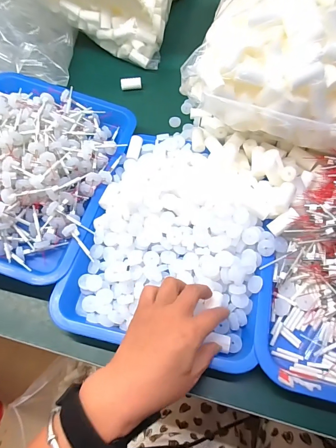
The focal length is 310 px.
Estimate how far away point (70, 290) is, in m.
0.396
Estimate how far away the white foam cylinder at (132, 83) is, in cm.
63.3
